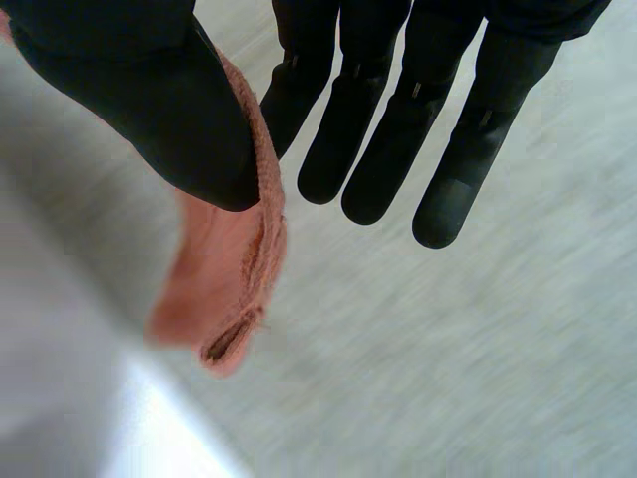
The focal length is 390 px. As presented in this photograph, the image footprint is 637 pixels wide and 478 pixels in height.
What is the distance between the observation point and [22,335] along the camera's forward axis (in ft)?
1.485

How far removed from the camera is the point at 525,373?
1.710 feet

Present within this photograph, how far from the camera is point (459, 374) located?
52.1cm

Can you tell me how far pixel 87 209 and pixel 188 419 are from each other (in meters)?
0.315

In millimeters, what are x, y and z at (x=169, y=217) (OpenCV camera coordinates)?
(-198, -25, 533)

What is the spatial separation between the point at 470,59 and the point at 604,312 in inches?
15.62

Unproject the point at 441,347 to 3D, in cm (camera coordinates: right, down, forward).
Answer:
(16.9, 14.9, 52.3)

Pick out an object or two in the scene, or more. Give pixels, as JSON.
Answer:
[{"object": "towel", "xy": [214, 289]}]

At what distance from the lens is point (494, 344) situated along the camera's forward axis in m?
0.524

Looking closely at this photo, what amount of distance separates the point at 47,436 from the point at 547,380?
59.2 cm

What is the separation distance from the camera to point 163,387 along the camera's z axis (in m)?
0.517

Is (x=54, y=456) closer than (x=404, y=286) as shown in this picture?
Yes

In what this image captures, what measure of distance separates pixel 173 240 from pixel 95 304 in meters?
0.135

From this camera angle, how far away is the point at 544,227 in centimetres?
53.7

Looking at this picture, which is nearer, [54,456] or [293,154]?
[54,456]

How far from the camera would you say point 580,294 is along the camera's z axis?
53.1 centimetres

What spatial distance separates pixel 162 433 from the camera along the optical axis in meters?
0.512
